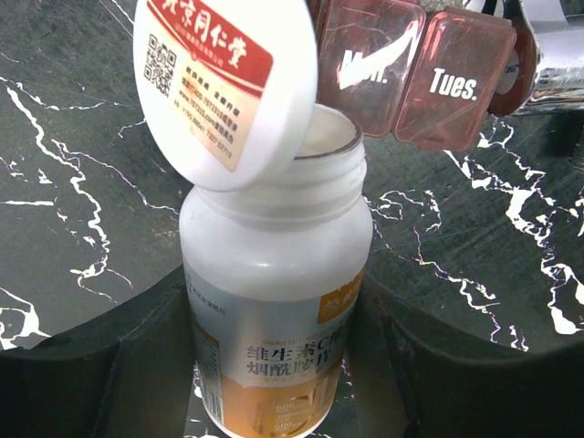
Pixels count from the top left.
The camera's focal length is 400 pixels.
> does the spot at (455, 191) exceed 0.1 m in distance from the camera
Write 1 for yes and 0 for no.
1
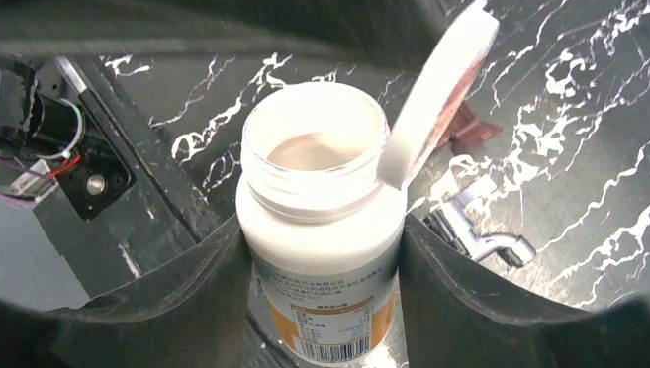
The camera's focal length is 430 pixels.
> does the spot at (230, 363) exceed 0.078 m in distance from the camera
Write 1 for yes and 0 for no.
1
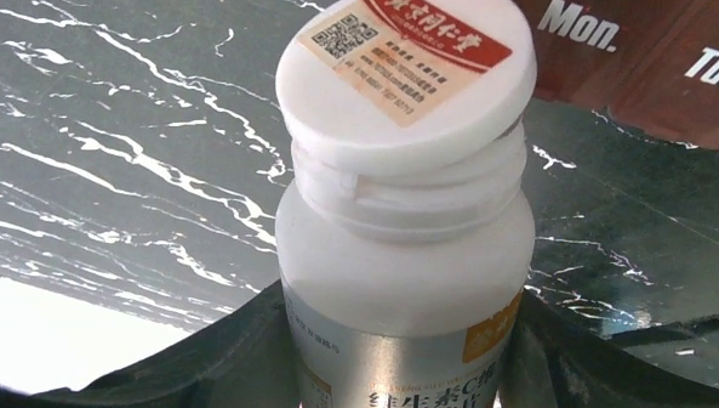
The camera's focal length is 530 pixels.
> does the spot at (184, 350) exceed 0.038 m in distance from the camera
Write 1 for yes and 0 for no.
1
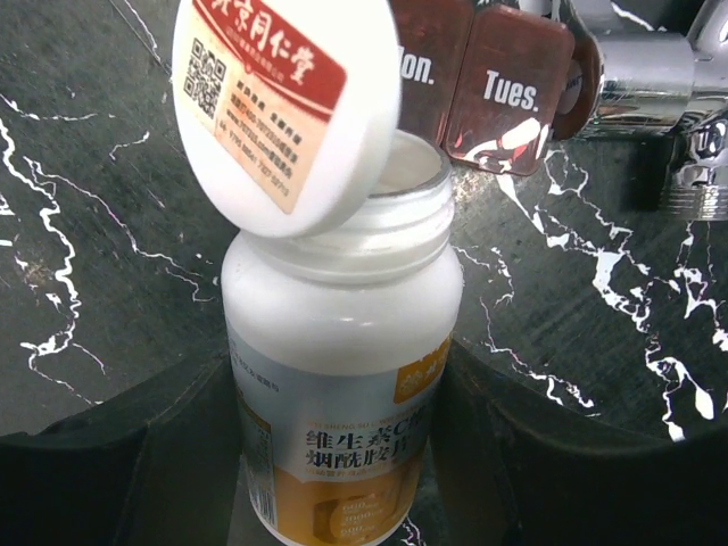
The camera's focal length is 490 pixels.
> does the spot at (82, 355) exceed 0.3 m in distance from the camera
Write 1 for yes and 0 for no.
0
